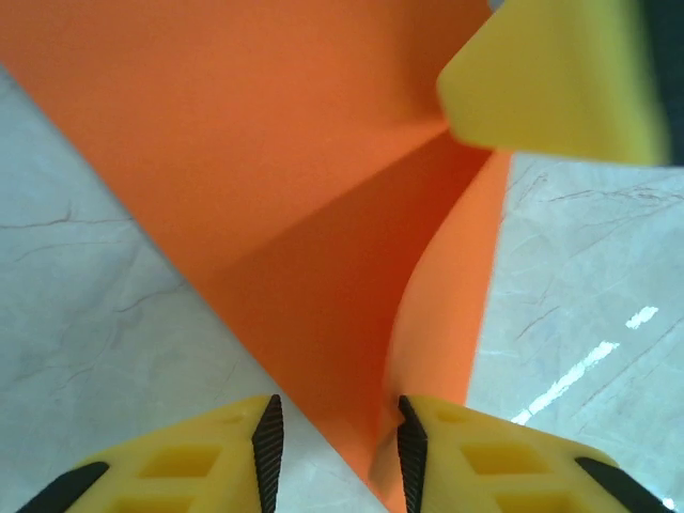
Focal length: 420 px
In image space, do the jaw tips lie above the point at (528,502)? yes
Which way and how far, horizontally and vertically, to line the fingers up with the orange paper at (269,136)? left: 0.6 inches and up: 2.2 inches
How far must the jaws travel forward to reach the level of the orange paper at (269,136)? 1.3 inches
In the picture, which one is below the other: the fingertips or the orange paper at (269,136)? the fingertips
